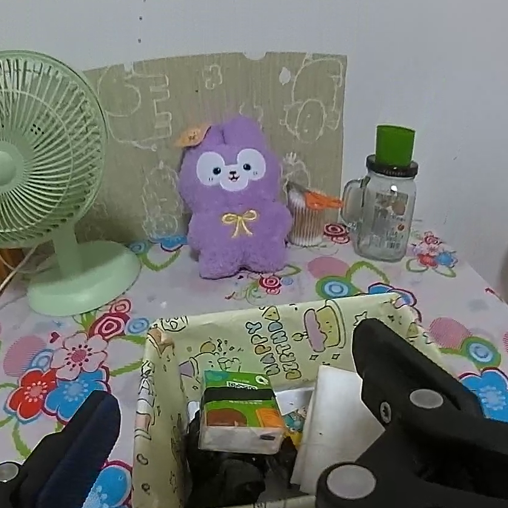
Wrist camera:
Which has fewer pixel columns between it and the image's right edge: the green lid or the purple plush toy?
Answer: The green lid.
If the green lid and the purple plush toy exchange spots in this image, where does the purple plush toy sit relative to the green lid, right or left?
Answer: Right.
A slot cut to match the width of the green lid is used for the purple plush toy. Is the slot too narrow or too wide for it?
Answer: Too narrow.
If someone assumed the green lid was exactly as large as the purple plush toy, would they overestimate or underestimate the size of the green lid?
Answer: Overestimate.
